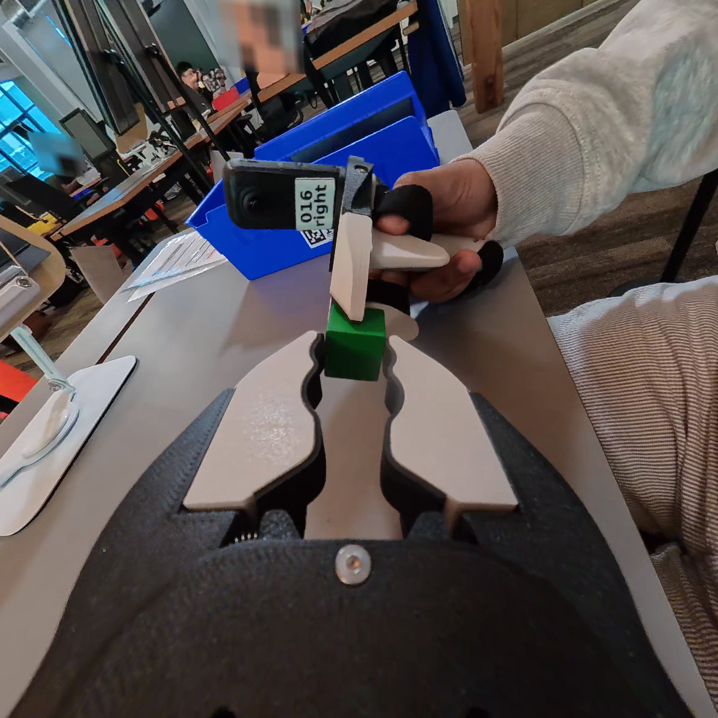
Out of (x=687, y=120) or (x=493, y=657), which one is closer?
(x=493, y=657)

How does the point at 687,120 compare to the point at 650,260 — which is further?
the point at 650,260

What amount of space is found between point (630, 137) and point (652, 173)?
0.150ft

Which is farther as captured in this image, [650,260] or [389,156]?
[650,260]

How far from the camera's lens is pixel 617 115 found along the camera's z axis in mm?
196

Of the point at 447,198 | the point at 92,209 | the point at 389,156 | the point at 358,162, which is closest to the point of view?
the point at 358,162

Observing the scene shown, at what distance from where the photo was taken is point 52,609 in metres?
0.225

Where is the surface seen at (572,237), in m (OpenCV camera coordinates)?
(0.858, -0.487, 1.209)

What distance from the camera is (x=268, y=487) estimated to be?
66mm

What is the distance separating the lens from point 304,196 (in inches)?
8.85

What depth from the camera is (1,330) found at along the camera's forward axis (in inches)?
11.63

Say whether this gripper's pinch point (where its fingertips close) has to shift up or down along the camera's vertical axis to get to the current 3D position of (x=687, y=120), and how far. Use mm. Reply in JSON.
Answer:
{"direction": "up", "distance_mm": 147}

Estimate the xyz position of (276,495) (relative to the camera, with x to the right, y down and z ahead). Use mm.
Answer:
(-18, 30, 66)

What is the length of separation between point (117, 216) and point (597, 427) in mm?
2755

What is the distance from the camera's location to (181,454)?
0.073 meters

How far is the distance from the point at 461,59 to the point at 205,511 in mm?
4956

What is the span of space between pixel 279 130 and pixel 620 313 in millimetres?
3731

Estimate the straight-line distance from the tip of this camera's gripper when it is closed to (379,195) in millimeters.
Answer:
117

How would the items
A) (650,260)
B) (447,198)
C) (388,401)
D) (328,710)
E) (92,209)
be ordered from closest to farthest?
(328,710), (388,401), (447,198), (650,260), (92,209)

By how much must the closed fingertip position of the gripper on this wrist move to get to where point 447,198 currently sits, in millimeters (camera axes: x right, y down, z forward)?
(58, -93, 48)

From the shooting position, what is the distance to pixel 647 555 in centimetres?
12.5

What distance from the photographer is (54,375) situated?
1.330 ft

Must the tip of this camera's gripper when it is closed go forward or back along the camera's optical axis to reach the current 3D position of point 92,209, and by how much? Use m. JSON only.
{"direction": "forward", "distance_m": 1.965}

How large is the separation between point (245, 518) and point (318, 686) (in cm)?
3.2

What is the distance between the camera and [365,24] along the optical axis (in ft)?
4.020

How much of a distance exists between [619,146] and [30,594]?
551 mm

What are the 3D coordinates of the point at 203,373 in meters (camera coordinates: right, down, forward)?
(-0.173, 0.016, 0.337)
